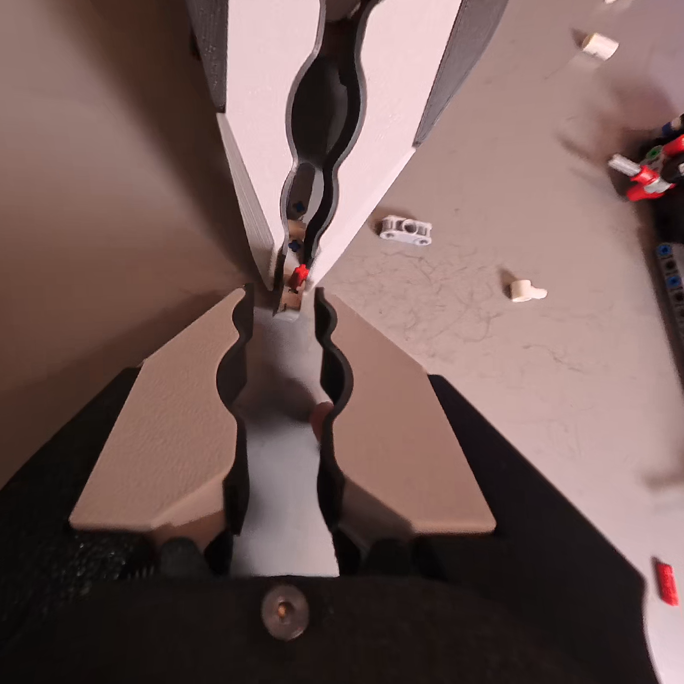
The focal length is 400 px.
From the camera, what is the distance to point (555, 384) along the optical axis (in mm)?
198

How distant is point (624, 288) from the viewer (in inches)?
8.72

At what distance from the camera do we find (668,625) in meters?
0.194

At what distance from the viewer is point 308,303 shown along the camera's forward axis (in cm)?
16.4

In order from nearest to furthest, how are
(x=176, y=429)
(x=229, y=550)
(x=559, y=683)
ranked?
(x=559, y=683) → (x=176, y=429) → (x=229, y=550)

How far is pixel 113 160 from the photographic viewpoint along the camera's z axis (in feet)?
0.482

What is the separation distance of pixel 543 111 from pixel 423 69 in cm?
14.0

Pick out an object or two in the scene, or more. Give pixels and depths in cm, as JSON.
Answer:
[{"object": "red pin", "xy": [298, 275], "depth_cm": 13.2}, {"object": "grey connector", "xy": [408, 227], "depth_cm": 18.3}]

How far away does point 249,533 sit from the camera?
142 mm

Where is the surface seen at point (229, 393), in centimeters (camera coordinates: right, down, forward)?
(-2.9, 1.3, 9.8)

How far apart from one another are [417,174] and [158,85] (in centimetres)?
12.1

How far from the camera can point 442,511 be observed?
69mm

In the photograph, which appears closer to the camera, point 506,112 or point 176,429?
point 176,429

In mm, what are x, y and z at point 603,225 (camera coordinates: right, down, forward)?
(130, -60, 225)

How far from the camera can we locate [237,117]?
0.375 ft

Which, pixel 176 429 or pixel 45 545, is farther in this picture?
pixel 176 429

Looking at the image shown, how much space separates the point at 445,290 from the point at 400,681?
158 mm

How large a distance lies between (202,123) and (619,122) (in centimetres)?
22.7
